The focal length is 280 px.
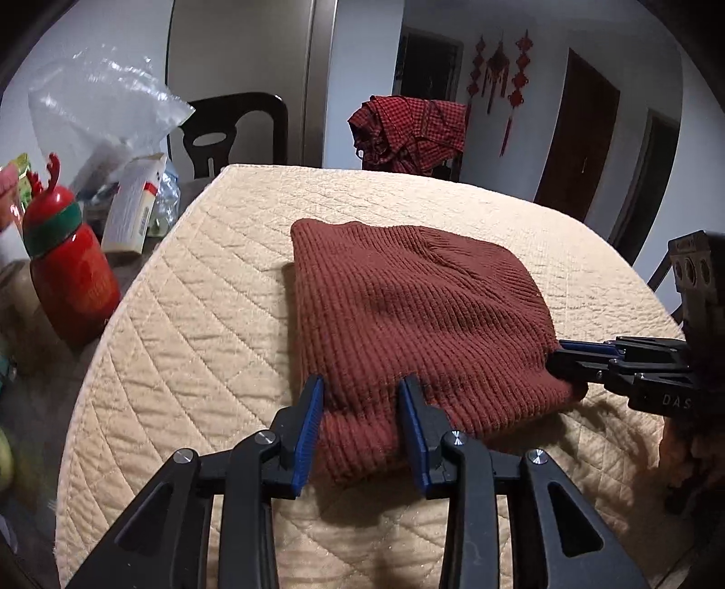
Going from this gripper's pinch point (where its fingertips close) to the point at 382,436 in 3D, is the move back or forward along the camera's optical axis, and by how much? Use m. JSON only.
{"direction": "back", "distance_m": 0.025}

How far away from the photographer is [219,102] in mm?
485

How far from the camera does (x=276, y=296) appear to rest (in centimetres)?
21.0

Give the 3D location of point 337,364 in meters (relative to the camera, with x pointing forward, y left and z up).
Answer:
(0.129, 0.009, -0.026)

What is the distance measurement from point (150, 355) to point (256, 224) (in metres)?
0.194

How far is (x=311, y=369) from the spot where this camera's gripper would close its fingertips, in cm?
2.3

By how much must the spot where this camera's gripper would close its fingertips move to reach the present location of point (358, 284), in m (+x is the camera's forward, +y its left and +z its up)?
(0.035, -0.001, 0.049)

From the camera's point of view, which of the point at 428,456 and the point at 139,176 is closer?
the point at 428,456

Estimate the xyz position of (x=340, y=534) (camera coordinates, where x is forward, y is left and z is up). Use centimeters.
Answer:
(9.6, 0.8, -10.2)

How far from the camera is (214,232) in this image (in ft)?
0.907

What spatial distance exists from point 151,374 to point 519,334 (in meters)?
0.238

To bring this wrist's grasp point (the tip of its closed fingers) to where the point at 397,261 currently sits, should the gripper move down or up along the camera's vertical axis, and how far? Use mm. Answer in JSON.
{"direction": "up", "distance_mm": 70}

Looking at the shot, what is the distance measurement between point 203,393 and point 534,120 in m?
2.759

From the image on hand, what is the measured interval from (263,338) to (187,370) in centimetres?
5.7

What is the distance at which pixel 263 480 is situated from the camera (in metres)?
0.062

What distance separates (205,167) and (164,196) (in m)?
0.371

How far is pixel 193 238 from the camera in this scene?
0.875ft

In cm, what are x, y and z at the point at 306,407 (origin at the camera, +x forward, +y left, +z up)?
(9.6, 1.8, -3.6)

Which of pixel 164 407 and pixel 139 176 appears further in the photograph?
pixel 139 176

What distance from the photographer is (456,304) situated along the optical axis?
16.3 cm

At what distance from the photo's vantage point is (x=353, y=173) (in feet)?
1.584

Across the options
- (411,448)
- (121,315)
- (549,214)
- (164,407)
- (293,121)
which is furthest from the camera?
(293,121)

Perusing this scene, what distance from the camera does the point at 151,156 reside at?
24.1cm

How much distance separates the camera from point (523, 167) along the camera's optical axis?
1935mm

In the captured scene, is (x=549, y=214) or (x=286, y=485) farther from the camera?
(x=549, y=214)

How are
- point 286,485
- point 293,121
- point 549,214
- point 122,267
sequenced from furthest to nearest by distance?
1. point 293,121
2. point 549,214
3. point 122,267
4. point 286,485

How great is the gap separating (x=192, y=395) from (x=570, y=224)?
29.29 inches
